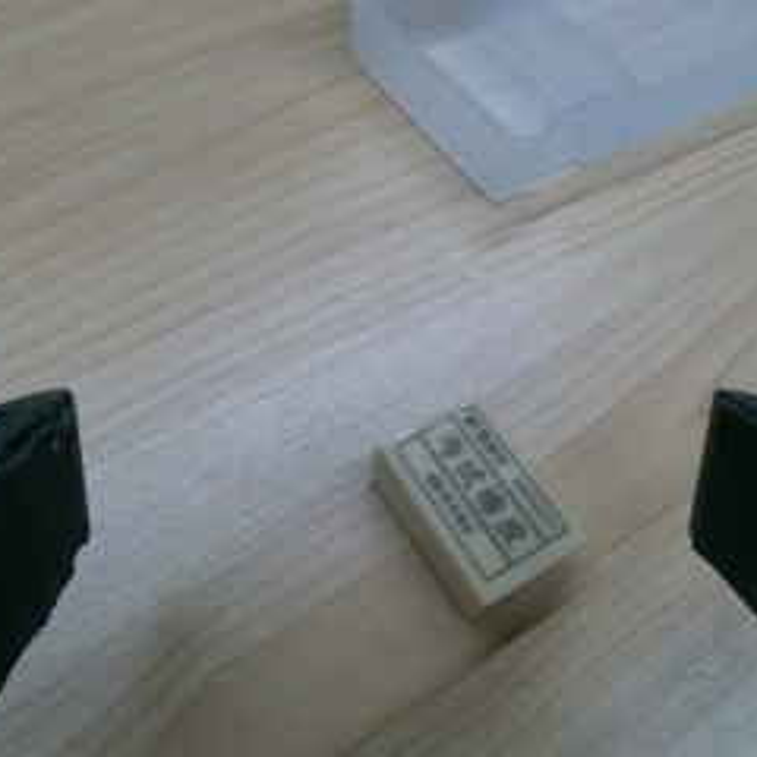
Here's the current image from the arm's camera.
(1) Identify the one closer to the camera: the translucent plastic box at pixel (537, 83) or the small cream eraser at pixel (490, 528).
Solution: Pretty sure it's the small cream eraser.
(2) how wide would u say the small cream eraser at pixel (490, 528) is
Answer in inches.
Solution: 0.9 inches, roughly.
